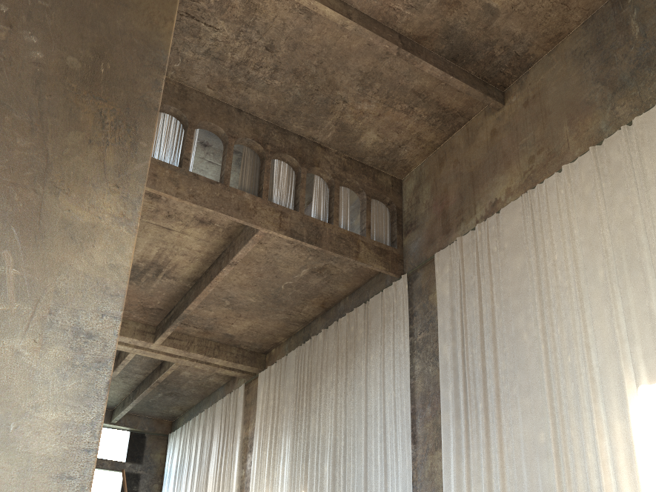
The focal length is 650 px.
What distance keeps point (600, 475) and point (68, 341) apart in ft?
25.5

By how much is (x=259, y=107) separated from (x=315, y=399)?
287 inches

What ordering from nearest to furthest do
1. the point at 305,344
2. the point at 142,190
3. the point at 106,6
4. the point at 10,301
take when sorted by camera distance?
1. the point at 10,301
2. the point at 142,190
3. the point at 106,6
4. the point at 305,344

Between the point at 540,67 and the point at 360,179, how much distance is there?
4.61 m

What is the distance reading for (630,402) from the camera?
344 inches

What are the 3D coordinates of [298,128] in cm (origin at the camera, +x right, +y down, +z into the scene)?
(-66, -260, 1518)

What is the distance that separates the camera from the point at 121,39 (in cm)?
477

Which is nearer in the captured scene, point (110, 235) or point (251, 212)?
point (110, 235)

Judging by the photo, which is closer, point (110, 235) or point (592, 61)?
point (110, 235)

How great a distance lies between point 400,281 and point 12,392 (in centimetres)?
1202

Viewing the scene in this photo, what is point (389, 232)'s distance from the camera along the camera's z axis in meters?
16.0

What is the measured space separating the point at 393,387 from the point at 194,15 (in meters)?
8.23

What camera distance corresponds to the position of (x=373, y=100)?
47.2 feet

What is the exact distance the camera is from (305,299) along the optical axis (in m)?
17.4

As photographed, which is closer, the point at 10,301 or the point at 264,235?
the point at 10,301

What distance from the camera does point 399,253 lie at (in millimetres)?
15354

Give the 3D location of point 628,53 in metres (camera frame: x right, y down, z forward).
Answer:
(4.98, -3.14, 11.31)

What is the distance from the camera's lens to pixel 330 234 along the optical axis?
47.5 ft

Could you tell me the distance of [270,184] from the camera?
48.2 feet

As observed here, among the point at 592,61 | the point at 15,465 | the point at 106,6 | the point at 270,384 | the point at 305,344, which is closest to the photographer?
the point at 15,465

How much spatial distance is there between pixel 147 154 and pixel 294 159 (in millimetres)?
10589

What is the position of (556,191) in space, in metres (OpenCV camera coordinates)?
(3.92, -0.92, 11.42)

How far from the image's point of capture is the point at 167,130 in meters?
13.9
